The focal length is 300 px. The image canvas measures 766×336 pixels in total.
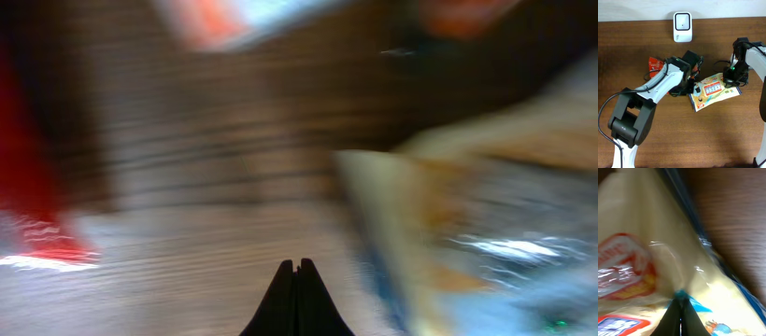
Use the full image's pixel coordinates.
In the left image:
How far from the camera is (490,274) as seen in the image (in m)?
0.137

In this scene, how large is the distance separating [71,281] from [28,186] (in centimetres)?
5.0

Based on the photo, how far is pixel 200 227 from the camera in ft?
0.373

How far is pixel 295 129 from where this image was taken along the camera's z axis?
0.330 feet

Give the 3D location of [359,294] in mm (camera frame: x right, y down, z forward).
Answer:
(27, 56, 136)

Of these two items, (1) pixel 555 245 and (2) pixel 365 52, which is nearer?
(2) pixel 365 52

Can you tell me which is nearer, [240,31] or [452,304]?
[240,31]

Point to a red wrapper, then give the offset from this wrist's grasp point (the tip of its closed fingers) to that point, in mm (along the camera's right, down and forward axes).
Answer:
(33, 186), offset (-80, -28, -4)

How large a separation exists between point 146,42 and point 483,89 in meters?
0.106

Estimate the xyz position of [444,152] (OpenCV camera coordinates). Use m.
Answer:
(0.052, -0.006, 0.109)

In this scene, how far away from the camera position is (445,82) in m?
0.098

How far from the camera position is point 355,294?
0.445 feet

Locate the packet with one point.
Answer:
(486, 214)

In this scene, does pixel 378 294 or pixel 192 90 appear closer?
pixel 192 90

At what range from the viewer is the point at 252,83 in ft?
0.306

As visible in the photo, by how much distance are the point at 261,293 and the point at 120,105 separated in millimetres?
90

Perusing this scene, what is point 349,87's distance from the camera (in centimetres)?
9.6

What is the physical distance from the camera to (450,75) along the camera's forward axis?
97mm
